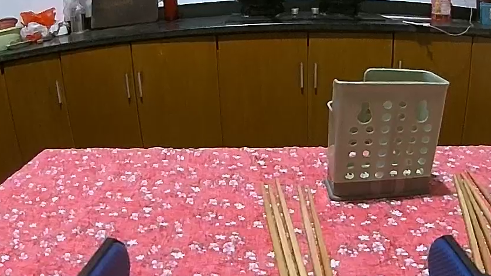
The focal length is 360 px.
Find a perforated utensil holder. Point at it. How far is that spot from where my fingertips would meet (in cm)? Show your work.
Where the fingertips would meet: pixel (280, 235), depth ~ 13.1 cm
Perforated utensil holder: pixel (385, 134), depth ~ 38.8 cm
Ahead = object depth - fingertip depth = 38.8 - 13.1 = 25.7 cm
Right of the fingertips ~ 11.6 cm
Down from the fingertips ~ -4.3 cm
Distance = sqrt(ahead**2 + right**2 + down**2) = sqrt(25.7**2 + 11.6**2 + (-4.3)**2) = 28.5 cm
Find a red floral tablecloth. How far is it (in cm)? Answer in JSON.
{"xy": [164, 217], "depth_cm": 38.6}
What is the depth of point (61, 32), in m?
1.79
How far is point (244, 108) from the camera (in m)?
1.55
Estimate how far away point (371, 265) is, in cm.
30.8
